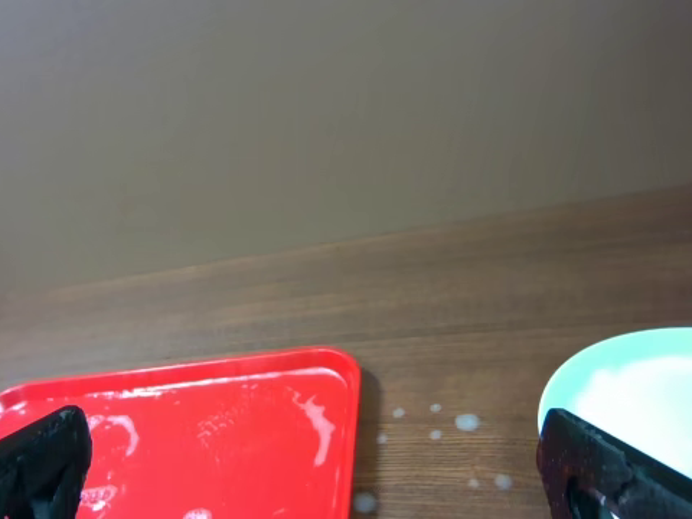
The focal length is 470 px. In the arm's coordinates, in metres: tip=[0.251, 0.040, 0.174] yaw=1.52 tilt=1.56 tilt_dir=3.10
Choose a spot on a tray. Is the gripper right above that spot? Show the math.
Tray: pixel (224, 433)
Spot straight below the gripper: below the image
Error right in the image: about -0.124 m
Error up in the image: about 0.200 m
Image right, in the arm's axes = (cos(yaw), sin(yaw)) = (cos(1.52), sin(1.52)) = (0.051, 0.999)
Image up, in the arm's axes = (-sin(yaw), cos(yaw)) = (-0.999, 0.051)
Move = error right * image right + error up * image up = -0.124 * (0.051, 0.999) + 0.200 * (-0.999, 0.051) = (-0.206, -0.114) m
Target = tip + move = (0.251, 0.040) + (-0.206, -0.114) = (0.045, -0.074) m
Length of the move = sqrt((-0.206)^2 + (-0.114)^2) = 0.235 m
Lined up (within 0.02 m)? 0.235 >= 0.02, so no
